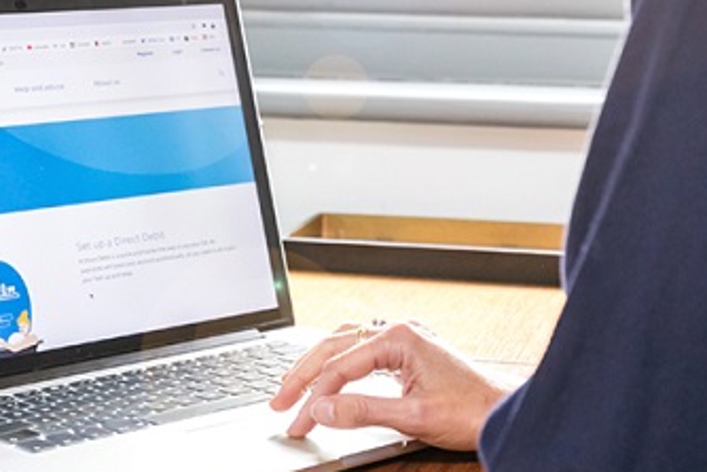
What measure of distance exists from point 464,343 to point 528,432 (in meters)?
0.54

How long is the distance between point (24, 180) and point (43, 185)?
14 mm

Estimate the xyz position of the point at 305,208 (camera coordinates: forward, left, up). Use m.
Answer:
(1.99, 0.06, 0.03)

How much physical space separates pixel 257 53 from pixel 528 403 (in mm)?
1431

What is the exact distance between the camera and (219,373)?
1093mm

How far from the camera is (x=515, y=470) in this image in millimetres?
731

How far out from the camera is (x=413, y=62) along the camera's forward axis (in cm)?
208

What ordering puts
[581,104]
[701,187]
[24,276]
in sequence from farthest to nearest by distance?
[581,104], [24,276], [701,187]

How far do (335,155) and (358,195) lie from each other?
5 centimetres

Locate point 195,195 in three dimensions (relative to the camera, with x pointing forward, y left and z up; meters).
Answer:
(1.19, 0.11, 0.03)

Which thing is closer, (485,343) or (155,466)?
(155,466)

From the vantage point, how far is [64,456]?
3.03ft

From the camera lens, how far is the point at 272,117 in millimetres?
1971

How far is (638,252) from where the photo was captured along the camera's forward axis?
68cm

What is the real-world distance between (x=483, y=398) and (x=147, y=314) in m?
0.27

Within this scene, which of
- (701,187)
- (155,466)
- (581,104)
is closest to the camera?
(701,187)

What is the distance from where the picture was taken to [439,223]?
6.34 feet

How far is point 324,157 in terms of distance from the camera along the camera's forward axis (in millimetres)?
1975

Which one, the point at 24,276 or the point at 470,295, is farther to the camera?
the point at 470,295

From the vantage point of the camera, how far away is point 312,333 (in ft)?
3.98

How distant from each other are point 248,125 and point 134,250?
15 cm

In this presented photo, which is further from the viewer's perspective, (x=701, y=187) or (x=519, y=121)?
(x=519, y=121)

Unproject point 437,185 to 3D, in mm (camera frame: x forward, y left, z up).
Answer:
(1957, -97, 59)
